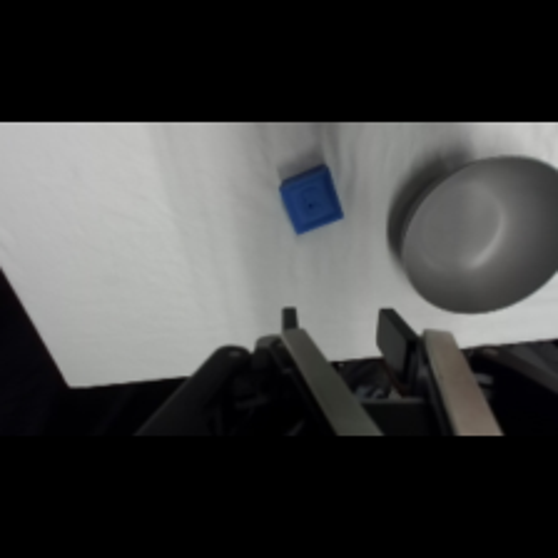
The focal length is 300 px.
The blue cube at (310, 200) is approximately 56 mm in width.
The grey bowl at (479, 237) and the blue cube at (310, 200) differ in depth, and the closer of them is the blue cube.
